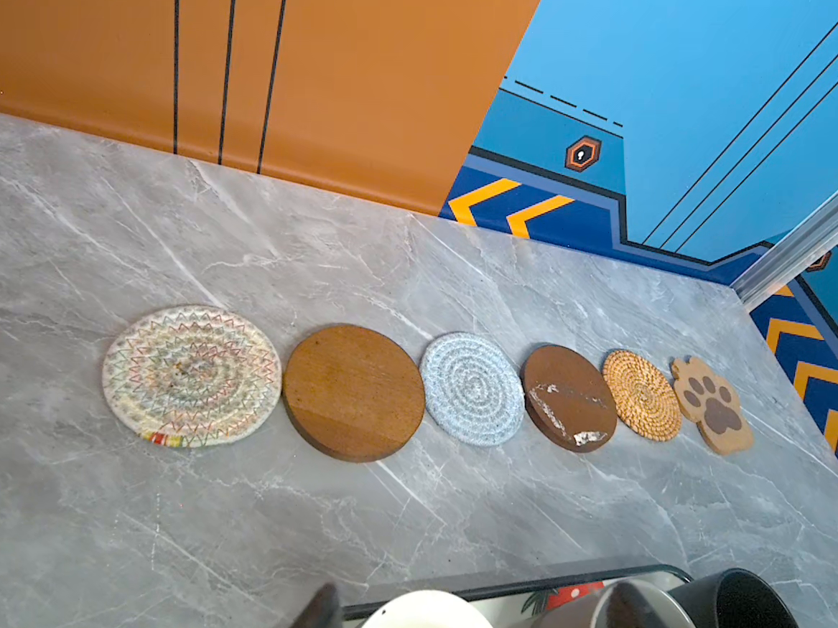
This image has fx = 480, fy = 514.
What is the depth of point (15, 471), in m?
0.26
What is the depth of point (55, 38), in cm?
37.3
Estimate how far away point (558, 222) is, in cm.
65.0
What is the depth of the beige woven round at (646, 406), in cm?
51.5
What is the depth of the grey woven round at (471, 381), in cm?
43.4
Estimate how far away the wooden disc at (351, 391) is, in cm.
35.7
